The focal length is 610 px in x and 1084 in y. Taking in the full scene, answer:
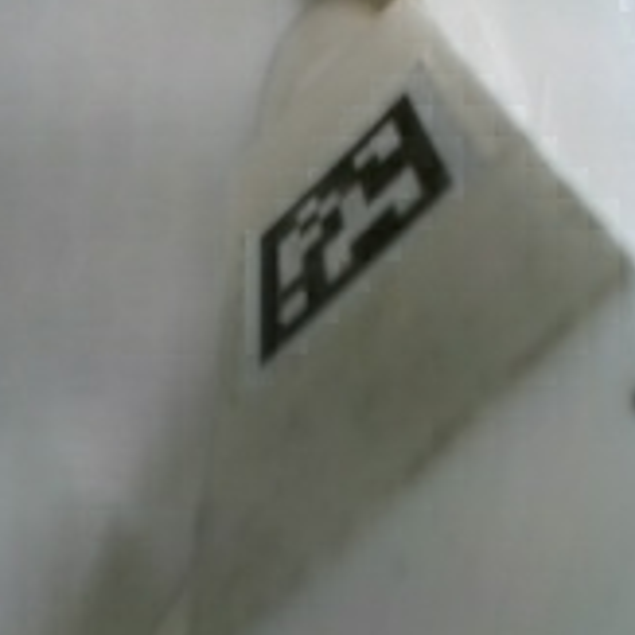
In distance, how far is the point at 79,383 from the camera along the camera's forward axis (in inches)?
5.11

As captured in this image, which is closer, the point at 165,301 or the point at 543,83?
the point at 543,83

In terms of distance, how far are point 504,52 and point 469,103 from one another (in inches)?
1.18

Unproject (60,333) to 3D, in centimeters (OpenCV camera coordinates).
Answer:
(-5.2, 0.2, 12.7)

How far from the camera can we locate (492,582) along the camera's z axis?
0.04m

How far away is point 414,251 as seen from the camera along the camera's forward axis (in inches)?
2.29

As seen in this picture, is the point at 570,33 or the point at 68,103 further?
the point at 68,103

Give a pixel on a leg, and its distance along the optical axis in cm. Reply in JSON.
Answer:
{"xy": [410, 426], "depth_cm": 4.2}

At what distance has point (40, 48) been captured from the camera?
4.53 inches

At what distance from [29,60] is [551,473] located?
0.353 ft

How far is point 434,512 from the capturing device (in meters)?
0.04

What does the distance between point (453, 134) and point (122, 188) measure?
0.248 feet

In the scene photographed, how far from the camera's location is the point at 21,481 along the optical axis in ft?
0.44

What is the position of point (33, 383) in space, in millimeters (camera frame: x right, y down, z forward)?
(-58, 8, 129)

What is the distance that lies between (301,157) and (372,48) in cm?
2.0

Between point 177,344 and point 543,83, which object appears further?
point 177,344

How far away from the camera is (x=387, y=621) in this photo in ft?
0.13

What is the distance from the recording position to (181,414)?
13.3cm
